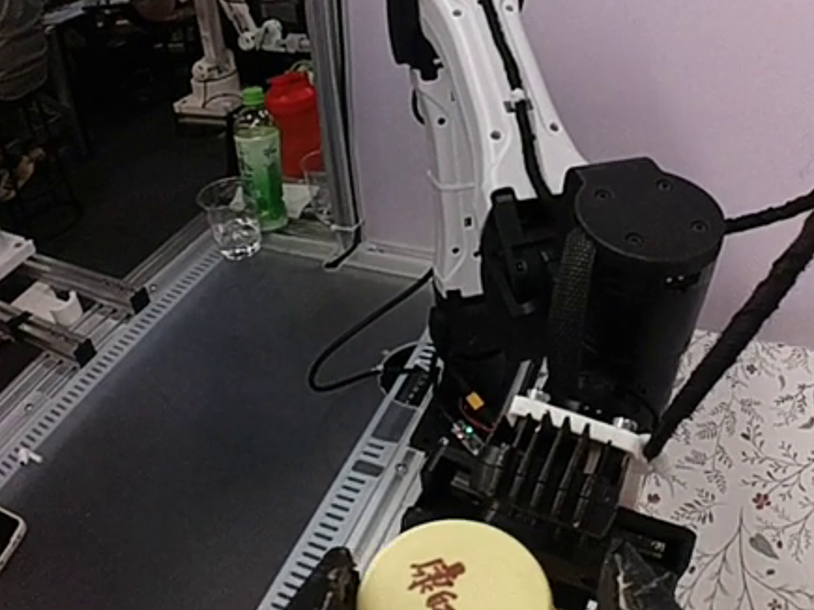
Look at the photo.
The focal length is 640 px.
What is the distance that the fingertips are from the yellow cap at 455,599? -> approx. 1.3 cm
